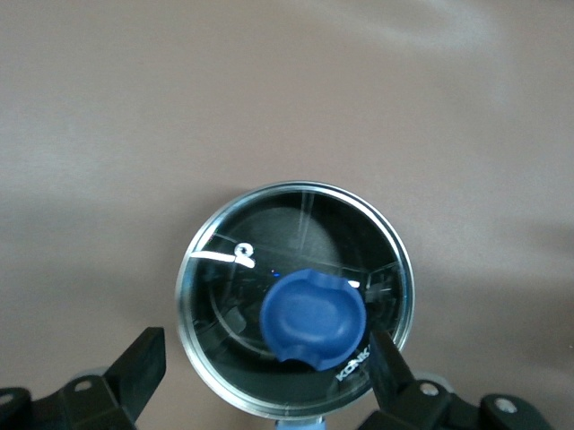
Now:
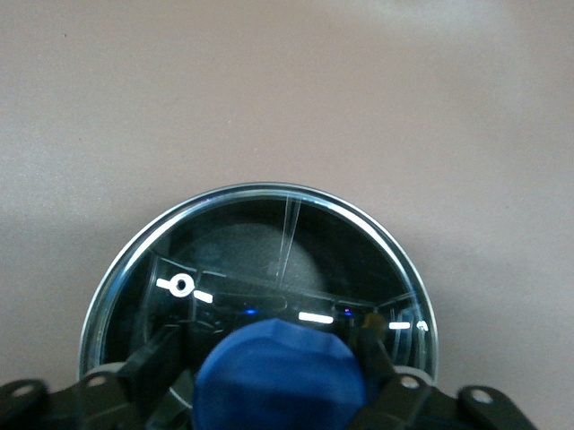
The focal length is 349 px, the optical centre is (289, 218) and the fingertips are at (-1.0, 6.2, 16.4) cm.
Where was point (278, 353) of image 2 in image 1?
[311, 289]
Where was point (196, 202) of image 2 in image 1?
[248, 195]
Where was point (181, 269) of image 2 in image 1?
[235, 243]
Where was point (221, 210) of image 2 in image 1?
[264, 199]
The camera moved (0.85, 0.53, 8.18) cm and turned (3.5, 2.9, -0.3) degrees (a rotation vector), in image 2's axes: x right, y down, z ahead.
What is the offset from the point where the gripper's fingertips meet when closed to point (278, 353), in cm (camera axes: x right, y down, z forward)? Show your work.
In image 1: (311, 289)
Lens distortion: small
Corrected for the turn = (311, 289) rotated by (-3.5, -2.9, 0.3) degrees = (293, 311)
Shift in y = 311 - 353 = -42 px
Pixels from centre = 311 - 218 = 93 px
Depth = (focal length × move down - pixels from centre × move ahead) / shift = (349 × 0.53 - 93 × 8.18) / (-42) = (184.97 - 760.74) / (-42) = -575.77 / (-42) = 13.7 cm
Right of the camera = (x - centre x) × depth / focal length = (278 - 289) × 13.7 / 349 = -0.4 cm
Down from the camera = (y - centre y) × depth / focal length = (353 - 218) × 13.7 / 349 = 5.3 cm
From the fingertips = (right, down, depth) - fingertips = (-0.4, 5.3, 13.7) - (-1.0, 6.2, 16.4) = (0.6, -0.9, -2.7) cm
Would closing now pinch that exact spot? maybe
